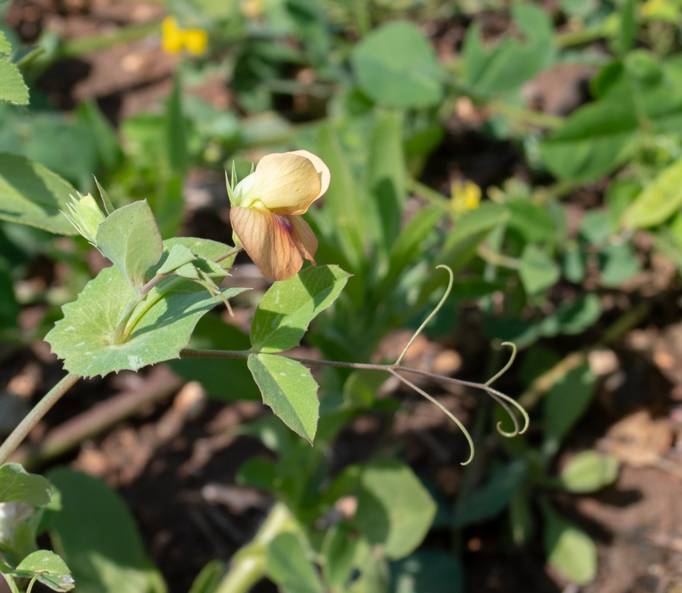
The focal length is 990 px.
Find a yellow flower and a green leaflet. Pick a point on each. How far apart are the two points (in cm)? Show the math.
Yellow flower: at (278, 211), depth ≈ 16.9 cm
Green leaflet: at (149, 328), depth ≈ 17.6 cm
Offset in the image plane ≈ 3.1 cm
Depth offset = 17.6 - 16.9 = 0.7 cm
Distance = √(offset in the image plane² + depth offset²) = √(3.1² + 0.7²) = 3.2 cm
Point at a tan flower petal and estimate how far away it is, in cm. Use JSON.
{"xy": [273, 240], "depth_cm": 16.5}
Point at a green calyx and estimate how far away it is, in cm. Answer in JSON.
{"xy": [85, 216], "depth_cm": 16.6}
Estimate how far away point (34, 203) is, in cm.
20.5
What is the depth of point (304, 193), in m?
0.167
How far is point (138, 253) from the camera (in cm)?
16.4
